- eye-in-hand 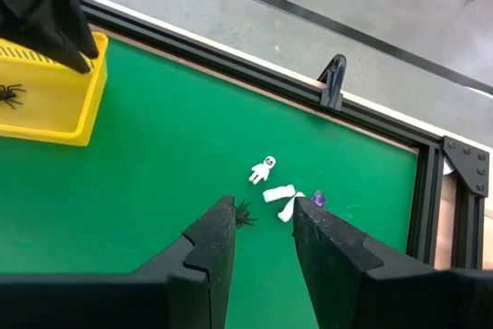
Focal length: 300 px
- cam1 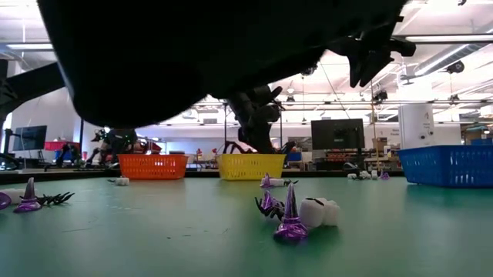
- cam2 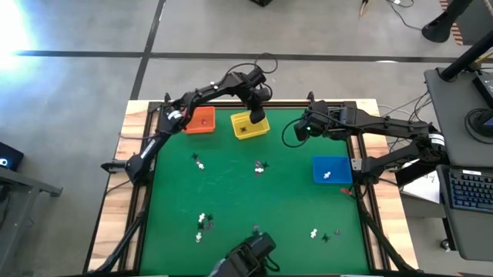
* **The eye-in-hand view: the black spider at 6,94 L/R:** left
